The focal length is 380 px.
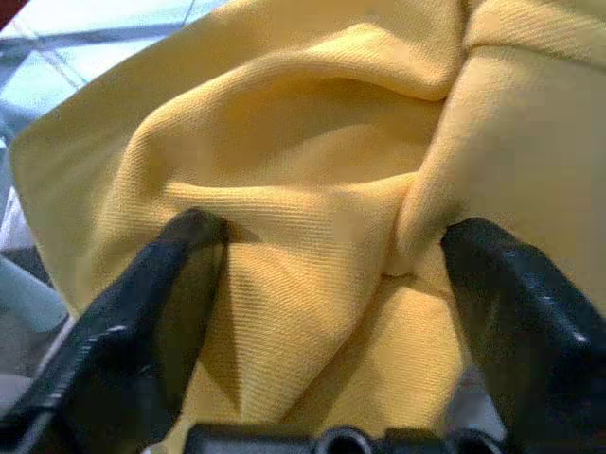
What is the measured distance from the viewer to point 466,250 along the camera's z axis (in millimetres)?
86

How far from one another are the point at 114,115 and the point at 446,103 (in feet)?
0.32

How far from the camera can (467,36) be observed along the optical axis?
8.8 centimetres

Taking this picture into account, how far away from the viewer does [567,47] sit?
81 millimetres

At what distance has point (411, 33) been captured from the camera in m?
0.10

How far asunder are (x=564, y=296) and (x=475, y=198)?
0.04 m

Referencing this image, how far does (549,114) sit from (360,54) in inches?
1.83

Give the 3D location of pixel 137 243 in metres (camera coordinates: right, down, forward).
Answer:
(-0.042, 0.005, 0.098)

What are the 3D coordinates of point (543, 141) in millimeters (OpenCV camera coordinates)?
(56, -19, 90)

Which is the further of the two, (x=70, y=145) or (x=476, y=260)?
(x=70, y=145)

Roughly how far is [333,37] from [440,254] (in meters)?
0.07

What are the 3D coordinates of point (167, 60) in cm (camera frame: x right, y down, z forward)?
(-4.2, -5.1, 12.0)

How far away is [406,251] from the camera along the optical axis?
0.10 meters

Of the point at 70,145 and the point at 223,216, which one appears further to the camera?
the point at 70,145

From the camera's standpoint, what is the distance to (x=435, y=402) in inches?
3.36

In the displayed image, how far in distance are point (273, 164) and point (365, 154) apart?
24 millimetres

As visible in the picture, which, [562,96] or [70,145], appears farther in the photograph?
[70,145]

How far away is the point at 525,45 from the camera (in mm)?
82

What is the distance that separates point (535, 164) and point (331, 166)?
1.93 inches

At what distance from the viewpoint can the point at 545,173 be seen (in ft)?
0.30

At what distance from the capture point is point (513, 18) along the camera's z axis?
0.08 metres
